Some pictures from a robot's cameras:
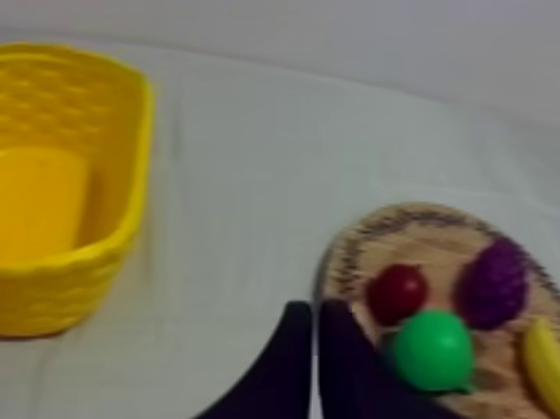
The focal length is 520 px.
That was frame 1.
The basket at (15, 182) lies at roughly 42.2cm from the camera.
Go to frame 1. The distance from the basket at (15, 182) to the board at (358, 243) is 32.7cm.
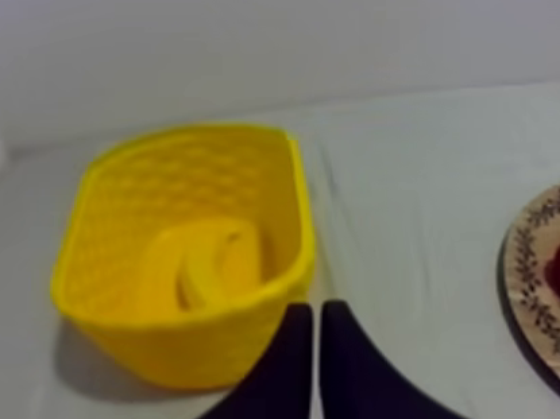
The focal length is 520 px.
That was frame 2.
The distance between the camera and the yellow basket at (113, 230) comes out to 45.7cm.
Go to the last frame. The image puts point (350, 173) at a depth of 57.7cm.
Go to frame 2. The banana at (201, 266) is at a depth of 48.1cm.
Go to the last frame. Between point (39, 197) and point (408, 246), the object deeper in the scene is point (39, 197).
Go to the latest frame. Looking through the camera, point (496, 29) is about 63.5cm away.
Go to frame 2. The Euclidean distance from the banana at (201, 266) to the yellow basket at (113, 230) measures 8.8cm.
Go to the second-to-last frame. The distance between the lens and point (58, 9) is 57.2cm.
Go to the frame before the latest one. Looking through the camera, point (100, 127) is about 44.7cm away.
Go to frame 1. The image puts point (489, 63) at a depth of 71.7cm.
